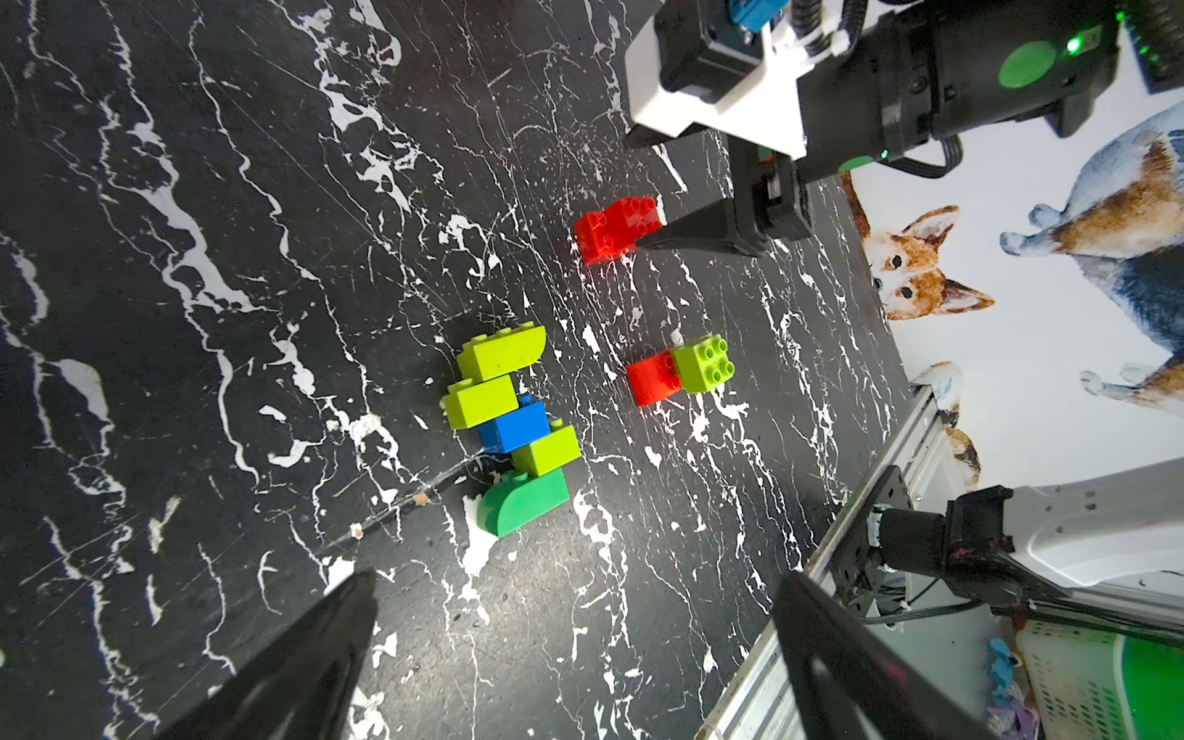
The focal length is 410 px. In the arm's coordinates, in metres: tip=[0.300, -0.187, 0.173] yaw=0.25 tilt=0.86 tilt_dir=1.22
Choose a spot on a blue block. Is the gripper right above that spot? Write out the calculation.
Blue block: pixel (520, 427)
Going straight down, the gripper lands at: (418, 517)
Error right in the image: about 0.043 m
Error up in the image: about 0.045 m
Image right, in the arm's axes = (cos(yaw), sin(yaw)) = (cos(0.25), sin(0.25)) = (0.969, 0.247)
Image up, in the arm's axes = (-sin(yaw), cos(yaw)) = (-0.247, 0.969)
Move = error right * image right + error up * image up = 0.043 * (0.969, 0.247) + 0.045 * (-0.247, 0.969) = (0.031, 0.054) m
Goal = tip + move = (0.300, -0.187) + (0.031, 0.054) = (0.331, -0.133) m
Distance to move = sqrt(0.031^2 + 0.054^2) = 0.062 m
Lined up (within 0.02 m)? 0.062 >= 0.02, so no
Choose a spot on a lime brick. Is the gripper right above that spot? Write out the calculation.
Lime brick: pixel (503, 353)
Going straight down, the gripper lands at: (418, 517)
Error right in the image: about 0.031 m
Error up in the image: about 0.083 m
Image right, in the arm's axes = (cos(yaw), sin(yaw)) = (cos(0.25), sin(0.25)) = (0.969, 0.247)
Image up, in the arm's axes = (-sin(yaw), cos(yaw)) = (-0.247, 0.969)
Move = error right * image right + error up * image up = 0.031 * (0.969, 0.247) + 0.083 * (-0.247, 0.969) = (0.010, 0.088) m
Goal = tip + move = (0.300, -0.187) + (0.010, 0.088) = (0.310, -0.099) m
Distance to move = sqrt(0.010^2 + 0.088^2) = 0.089 m
Lined up (within 0.02 m)? 0.089 >= 0.02, so no
